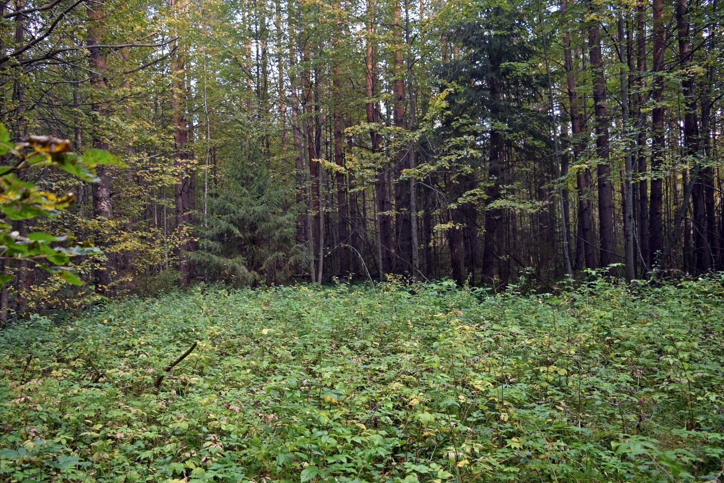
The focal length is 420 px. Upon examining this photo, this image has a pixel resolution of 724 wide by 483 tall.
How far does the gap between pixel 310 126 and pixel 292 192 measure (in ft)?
14.1

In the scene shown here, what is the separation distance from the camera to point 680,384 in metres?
4.06

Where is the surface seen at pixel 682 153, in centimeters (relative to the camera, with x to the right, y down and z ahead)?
(869, -238, 1138)

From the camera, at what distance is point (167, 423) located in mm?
3684

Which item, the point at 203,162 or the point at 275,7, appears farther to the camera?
the point at 203,162

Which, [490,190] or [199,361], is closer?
[199,361]

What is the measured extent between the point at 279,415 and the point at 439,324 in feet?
12.5

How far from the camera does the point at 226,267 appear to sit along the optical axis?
46.1ft

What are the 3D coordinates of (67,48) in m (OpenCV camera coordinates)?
(-4.16, -2.72, 5.84)

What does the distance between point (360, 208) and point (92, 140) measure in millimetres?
19880

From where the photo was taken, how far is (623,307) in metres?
6.96

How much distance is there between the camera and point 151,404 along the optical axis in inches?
157

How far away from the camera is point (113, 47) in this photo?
596 cm

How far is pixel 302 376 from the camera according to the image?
4.10 meters

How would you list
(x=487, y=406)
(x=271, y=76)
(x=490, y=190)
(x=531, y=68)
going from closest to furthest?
(x=487, y=406), (x=531, y=68), (x=490, y=190), (x=271, y=76)

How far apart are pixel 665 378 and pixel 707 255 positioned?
1178 cm

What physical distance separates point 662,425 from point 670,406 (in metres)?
0.59

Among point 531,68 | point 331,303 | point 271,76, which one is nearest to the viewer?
point 331,303

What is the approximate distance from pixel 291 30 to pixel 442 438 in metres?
17.0

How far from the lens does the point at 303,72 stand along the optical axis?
17.1 m

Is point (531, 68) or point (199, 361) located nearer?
point (199, 361)

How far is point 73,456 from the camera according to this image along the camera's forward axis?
9.36ft

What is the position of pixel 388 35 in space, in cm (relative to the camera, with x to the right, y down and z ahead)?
(85, -655, 1324)
